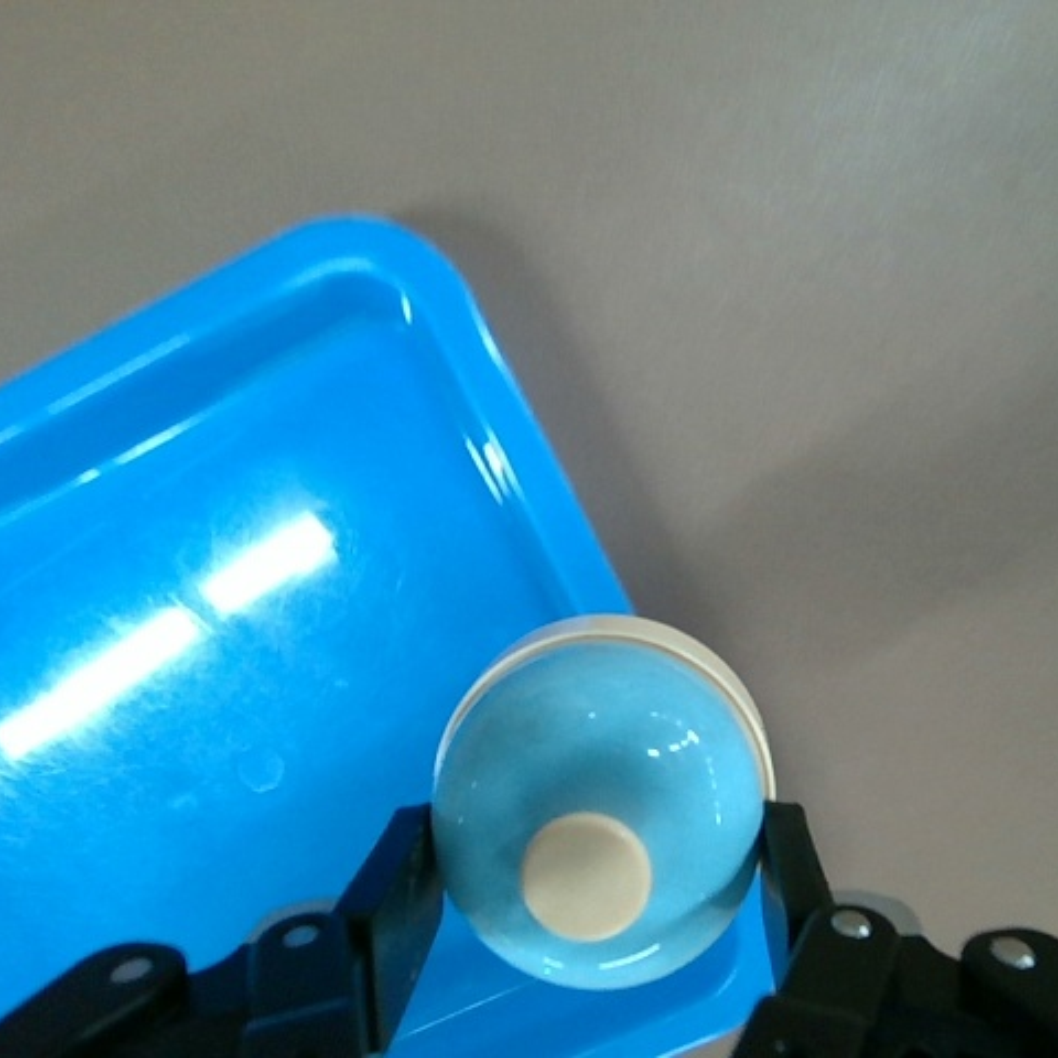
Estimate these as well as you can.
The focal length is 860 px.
A grasp on the cream button requires a jaw opening of about 1.9 centimetres.
